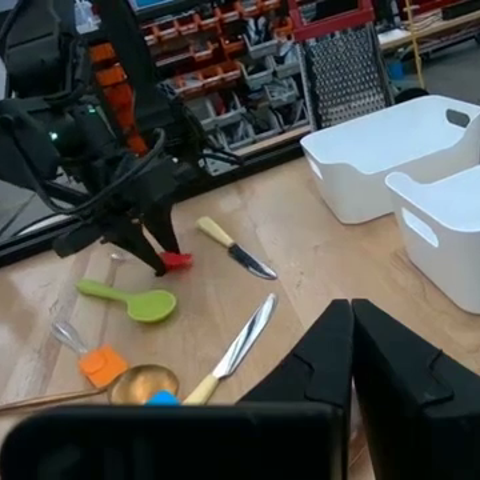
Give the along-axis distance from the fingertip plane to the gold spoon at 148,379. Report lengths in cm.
20 cm
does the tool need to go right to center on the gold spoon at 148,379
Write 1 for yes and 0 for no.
0
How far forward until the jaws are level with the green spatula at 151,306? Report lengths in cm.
30 cm
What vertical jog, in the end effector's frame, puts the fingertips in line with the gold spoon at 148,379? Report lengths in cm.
17 cm down
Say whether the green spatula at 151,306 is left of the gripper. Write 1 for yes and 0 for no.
1
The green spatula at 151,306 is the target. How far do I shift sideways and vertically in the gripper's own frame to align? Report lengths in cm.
17 cm left, 16 cm down
